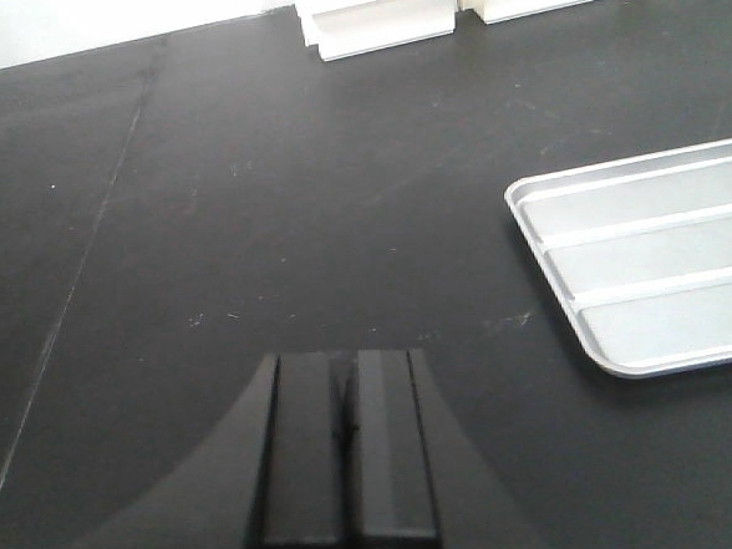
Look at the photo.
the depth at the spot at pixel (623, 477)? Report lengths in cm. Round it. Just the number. 23
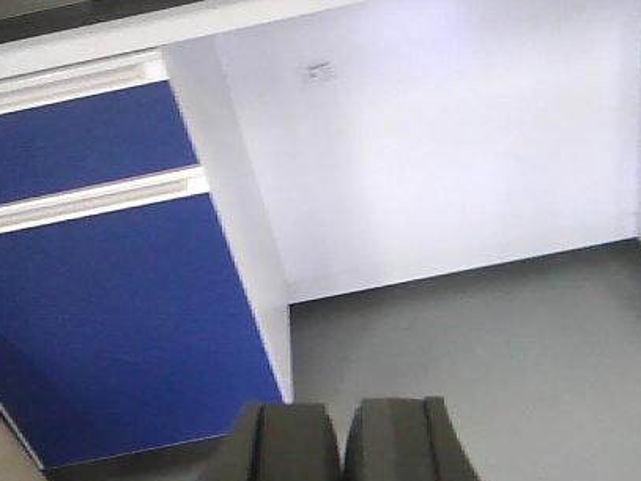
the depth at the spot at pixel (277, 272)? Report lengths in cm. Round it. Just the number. 137
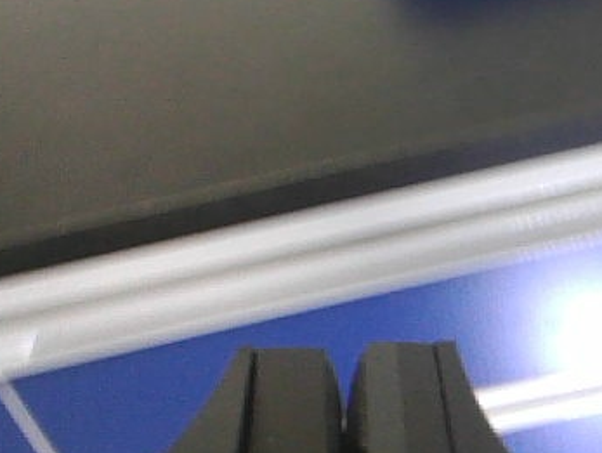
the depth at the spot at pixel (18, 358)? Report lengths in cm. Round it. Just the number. 47
